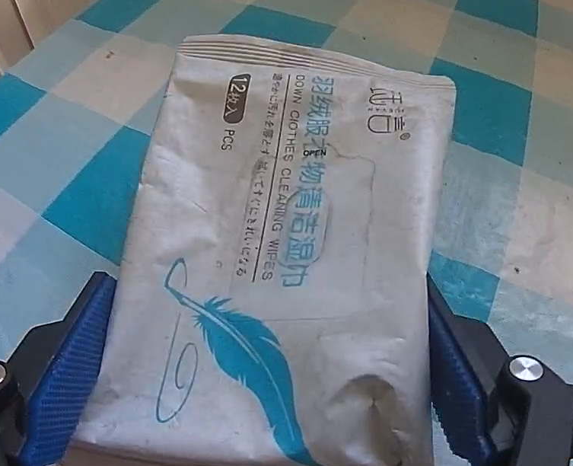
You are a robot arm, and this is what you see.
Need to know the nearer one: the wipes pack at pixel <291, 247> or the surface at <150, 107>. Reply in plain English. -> That's the wipes pack at pixel <291, 247>.
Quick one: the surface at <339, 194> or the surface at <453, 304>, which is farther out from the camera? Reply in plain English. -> The surface at <453, 304> is further.
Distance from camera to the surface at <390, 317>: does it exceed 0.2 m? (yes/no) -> No.
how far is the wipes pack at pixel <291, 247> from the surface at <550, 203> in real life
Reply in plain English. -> It comes to 0.121 m.
